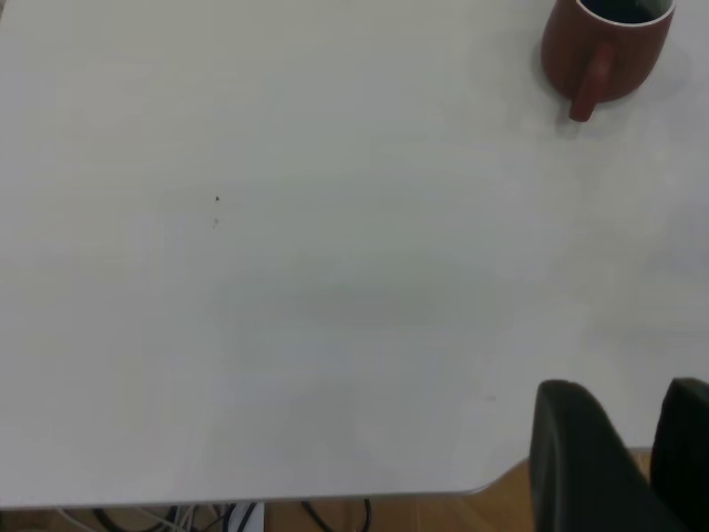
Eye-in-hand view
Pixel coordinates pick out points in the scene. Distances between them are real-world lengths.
The distance of the spot at [469, 448] from the spot at [211, 487] is about 0.173 m.
As the crow flies, the spot at [299, 165] to the spot at [160, 23] is 0.206 m.
The direct distance between the spot at [158, 197] and the spot at [422, 514] works out to 0.777 m.
From where the picture was taken, the spot at [469, 448] is about 0.457 m away.
The range from the camera to the spot at [299, 165] is 0.559 m.
From the viewpoint of this photo, the spot at [208, 410] is 0.472 m away.
In this photo, of the spot at [211, 487] and the spot at [160, 23], the more distant one is the spot at [160, 23].
The spot at [158, 197] appears at a camera distance of 0.547 m.
